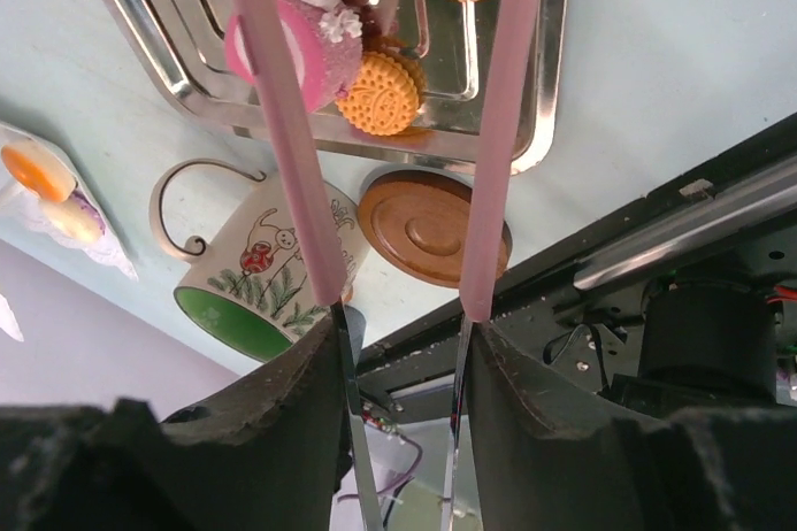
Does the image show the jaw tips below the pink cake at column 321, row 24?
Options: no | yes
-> yes
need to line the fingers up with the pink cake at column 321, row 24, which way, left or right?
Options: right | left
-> left
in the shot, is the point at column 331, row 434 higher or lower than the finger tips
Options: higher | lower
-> lower
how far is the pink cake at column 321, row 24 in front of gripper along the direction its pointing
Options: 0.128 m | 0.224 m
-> 0.128 m
